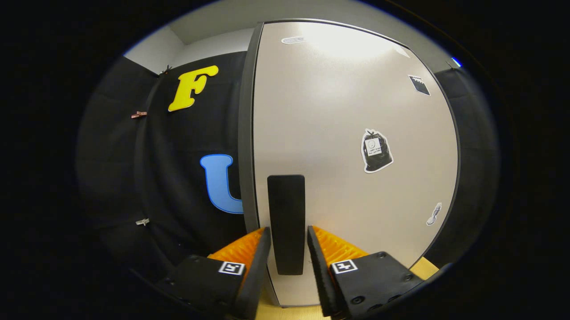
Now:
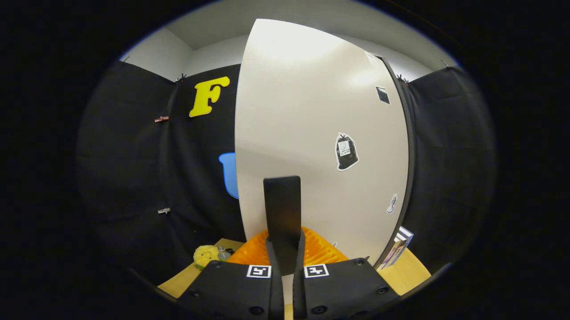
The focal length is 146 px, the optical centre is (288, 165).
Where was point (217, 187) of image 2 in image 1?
[199, 195]
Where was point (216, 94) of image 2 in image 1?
[201, 85]
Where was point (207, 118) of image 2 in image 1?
[190, 113]
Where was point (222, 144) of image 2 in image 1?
[206, 143]
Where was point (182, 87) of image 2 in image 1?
[165, 79]
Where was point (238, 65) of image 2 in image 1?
[231, 54]
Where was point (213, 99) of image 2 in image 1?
[197, 90]
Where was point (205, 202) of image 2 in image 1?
[186, 213]
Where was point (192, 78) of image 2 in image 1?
[177, 69]
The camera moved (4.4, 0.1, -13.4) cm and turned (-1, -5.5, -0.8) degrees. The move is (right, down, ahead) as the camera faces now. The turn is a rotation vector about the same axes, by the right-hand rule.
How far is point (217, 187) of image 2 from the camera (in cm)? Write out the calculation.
Same point in image 1: (199, 195)
Lens distortion: too large to triangulate
Depth ≈ 71.7 cm
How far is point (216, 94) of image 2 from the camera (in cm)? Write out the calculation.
Same point in image 1: (201, 85)
Lens distortion: too large to triangulate
Depth ≈ 73.6 cm
